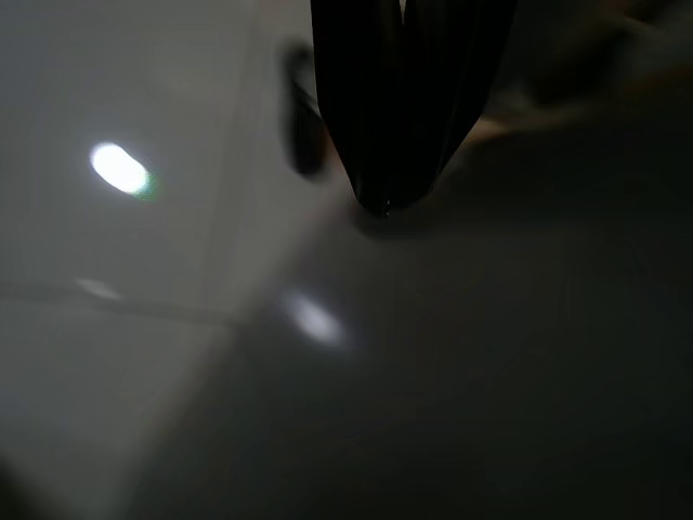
What's the depth of the spot at pixel (257, 98) in this frame?
about 75.6 centimeters
Estimate depth: the spot at pixel (103, 467).
about 82.8 centimeters
Can you tell if the spot at pixel (128, 403) is more than 41 centimeters away from the camera? True or false?
true
If you measured straight from the spot at pixel (103, 467) to the spot at pixel (292, 268) with a ruler, what would you get?
about 53.6 centimeters
please estimate depth for the spot at pixel (292, 268)
about 83.7 centimeters
If I'm looking through this camera, how far away is the spot at pixel (169, 469)?
about 83.4 centimeters
Depth estimate for the spot at pixel (299, 260), please.
about 83.7 centimeters
